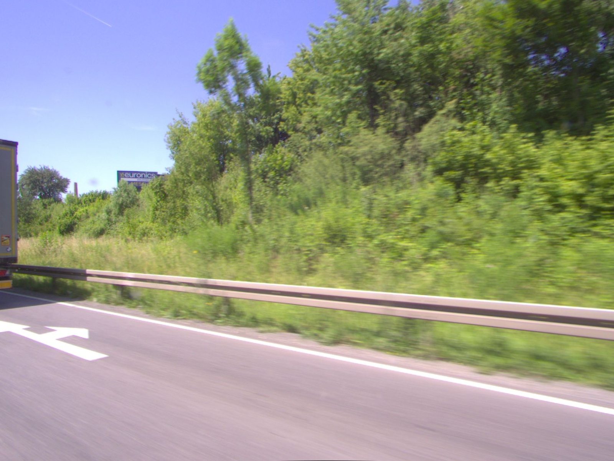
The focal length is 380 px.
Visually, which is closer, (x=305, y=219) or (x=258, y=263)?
(x=258, y=263)

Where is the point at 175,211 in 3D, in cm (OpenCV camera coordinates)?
(-1038, -143, 3044)

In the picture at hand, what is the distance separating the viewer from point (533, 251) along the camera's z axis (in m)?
8.23

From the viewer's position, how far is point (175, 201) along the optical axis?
30212 millimetres

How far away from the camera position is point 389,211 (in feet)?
41.6

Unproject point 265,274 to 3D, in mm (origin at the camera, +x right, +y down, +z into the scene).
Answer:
(-1246, 1273, 11463)

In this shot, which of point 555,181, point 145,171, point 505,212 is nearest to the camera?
point 555,181

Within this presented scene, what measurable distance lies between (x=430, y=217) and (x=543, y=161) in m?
4.45

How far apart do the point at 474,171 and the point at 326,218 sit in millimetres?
5612

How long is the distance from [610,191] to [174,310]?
11.3 metres

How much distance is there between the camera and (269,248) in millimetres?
13175

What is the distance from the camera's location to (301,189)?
19.4 metres

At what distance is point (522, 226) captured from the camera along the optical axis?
32.1 ft

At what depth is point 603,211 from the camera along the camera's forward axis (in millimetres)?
9556

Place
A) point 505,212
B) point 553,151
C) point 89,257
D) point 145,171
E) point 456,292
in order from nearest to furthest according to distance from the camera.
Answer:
point 456,292, point 505,212, point 553,151, point 89,257, point 145,171

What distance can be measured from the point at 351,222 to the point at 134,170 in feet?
235

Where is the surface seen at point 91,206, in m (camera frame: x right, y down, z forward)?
(-29.09, -3.06, 52.50)

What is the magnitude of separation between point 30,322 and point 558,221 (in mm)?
12658

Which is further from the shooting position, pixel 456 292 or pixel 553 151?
pixel 553 151

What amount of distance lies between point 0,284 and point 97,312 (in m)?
3.08

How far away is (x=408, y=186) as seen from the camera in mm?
15175

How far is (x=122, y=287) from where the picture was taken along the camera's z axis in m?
9.85

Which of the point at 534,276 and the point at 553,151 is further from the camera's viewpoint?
the point at 553,151
